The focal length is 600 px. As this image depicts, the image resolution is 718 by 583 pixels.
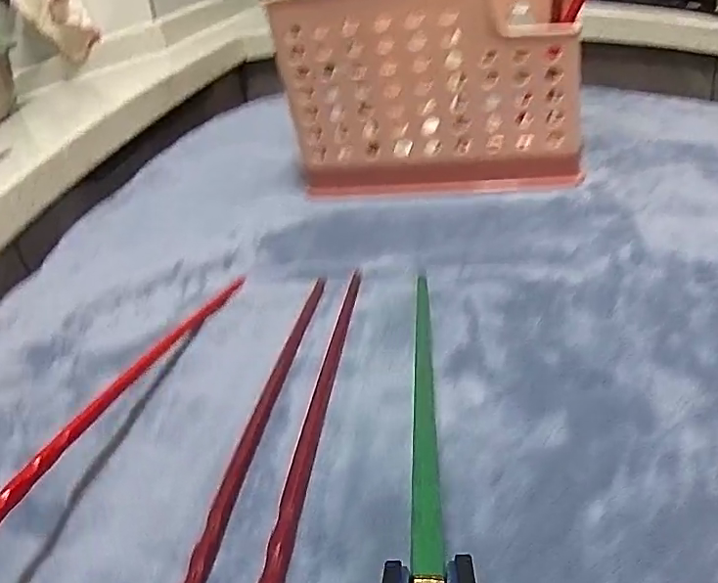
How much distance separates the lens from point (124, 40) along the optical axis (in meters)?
0.90

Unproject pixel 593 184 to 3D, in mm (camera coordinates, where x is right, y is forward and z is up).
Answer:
(145, 362, 73)

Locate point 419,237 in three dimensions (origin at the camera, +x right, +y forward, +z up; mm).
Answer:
(33, 338, 31)

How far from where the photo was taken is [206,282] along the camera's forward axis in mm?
339

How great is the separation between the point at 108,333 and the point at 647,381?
27.2 centimetres

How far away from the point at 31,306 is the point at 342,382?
25.6cm

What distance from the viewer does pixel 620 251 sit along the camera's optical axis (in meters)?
0.29

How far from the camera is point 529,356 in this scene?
0.24 meters

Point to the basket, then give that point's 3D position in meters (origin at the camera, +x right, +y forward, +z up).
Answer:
(432,87), at (0.041, 0.353, 0.125)

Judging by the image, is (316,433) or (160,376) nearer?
(316,433)

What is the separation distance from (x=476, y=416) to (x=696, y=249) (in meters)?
0.16

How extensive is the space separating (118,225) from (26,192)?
12.8cm

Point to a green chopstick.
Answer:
(426,418)

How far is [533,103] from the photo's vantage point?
34.7 centimetres

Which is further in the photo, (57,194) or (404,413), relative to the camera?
(57,194)

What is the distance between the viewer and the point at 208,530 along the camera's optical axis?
0.648 ft

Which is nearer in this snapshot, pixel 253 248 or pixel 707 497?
pixel 707 497

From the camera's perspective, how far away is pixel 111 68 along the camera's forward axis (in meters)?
0.90

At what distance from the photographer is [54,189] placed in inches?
20.74
